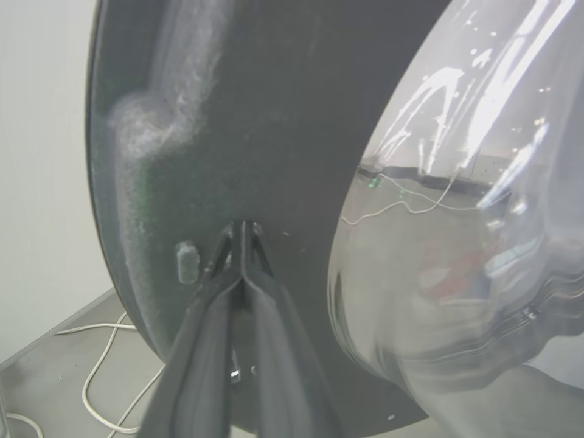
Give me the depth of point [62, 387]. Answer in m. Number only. 0.620
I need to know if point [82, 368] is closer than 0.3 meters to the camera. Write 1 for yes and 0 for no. 0
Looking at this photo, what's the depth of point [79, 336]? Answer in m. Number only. 0.749
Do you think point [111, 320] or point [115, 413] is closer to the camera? point [115, 413]
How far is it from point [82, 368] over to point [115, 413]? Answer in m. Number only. 0.178
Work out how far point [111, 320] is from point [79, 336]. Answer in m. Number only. 0.091
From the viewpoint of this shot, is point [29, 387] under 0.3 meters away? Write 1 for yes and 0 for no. 0
